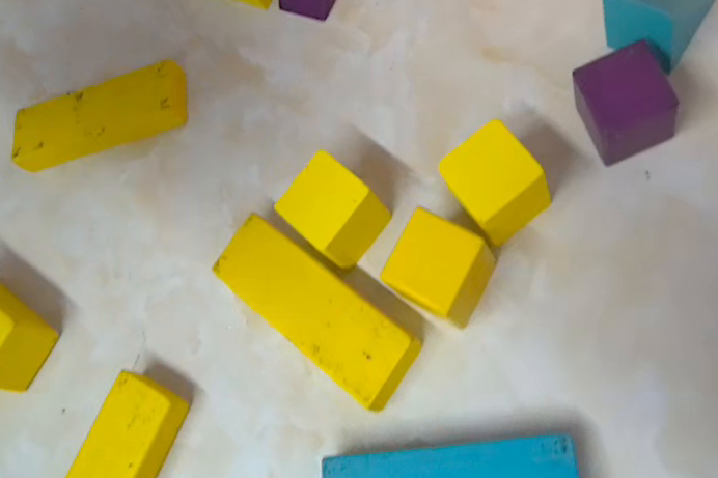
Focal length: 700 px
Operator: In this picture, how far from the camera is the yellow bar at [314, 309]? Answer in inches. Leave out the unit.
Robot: 11
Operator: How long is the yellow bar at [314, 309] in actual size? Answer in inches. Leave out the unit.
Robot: 4
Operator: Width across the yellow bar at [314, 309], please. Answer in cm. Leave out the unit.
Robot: 3
